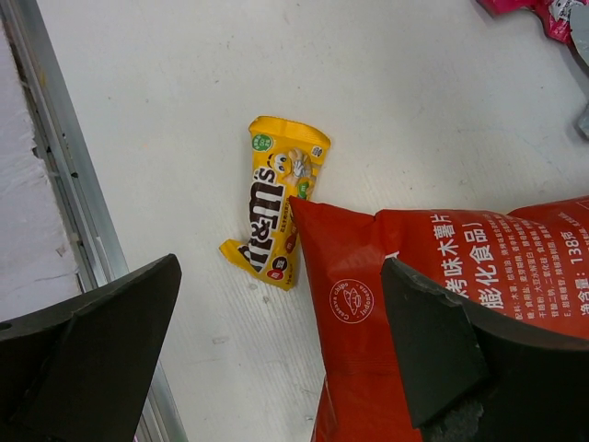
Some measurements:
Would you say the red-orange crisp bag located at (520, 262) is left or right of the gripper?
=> Easy: right.
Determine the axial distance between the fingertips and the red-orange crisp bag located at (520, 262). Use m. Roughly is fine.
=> It's 0.02 m.
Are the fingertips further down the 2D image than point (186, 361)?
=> No.
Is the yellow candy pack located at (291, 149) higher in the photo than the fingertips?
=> Yes.
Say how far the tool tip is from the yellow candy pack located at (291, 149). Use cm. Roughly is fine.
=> 14 cm from the fingertips.
